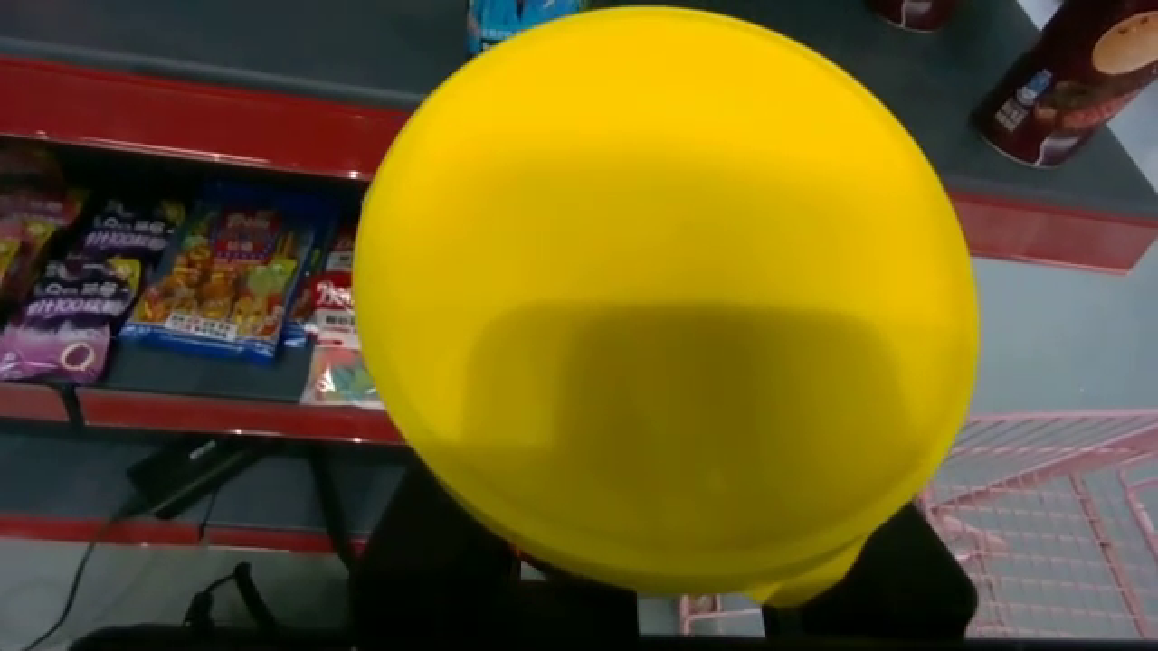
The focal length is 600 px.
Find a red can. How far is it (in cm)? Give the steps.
Position in the image: (1088, 69)
Opposite edges: (1040, 36), (1112, 114)
Size in pixels = √((1112 − 1040)² + (114 − 36)²) = 106 px
Real size ≈ 6.4 cm
Distance from the camera = focal length × real size / size in pixels = 600 × 6.4 / 106 = 36.2 cm
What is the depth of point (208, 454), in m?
0.971
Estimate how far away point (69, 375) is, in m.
0.635
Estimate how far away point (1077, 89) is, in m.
0.359
